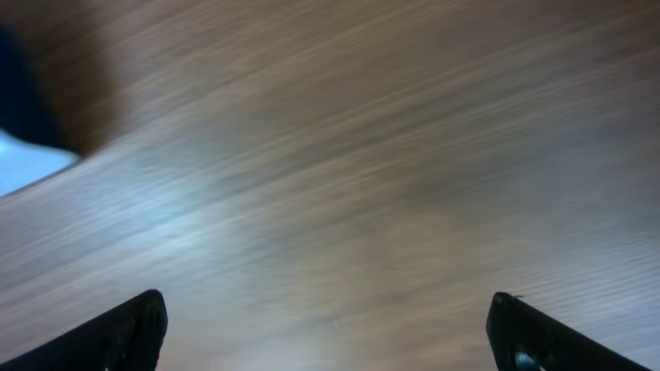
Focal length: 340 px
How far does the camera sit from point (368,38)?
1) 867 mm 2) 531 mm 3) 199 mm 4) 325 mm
3) 199 mm
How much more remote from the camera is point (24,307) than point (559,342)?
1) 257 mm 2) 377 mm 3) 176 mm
3) 176 mm
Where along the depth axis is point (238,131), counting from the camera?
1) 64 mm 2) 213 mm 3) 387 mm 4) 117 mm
2) 213 mm
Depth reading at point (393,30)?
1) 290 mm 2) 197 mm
2) 197 mm
